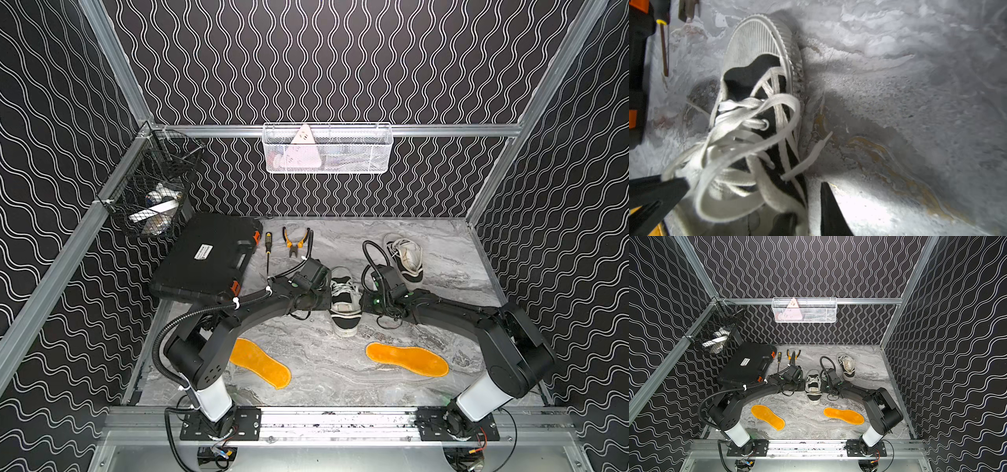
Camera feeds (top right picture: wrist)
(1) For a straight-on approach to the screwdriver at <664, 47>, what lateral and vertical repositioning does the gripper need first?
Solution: left 295 mm; up 84 mm
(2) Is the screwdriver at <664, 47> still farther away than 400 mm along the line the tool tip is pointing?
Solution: no
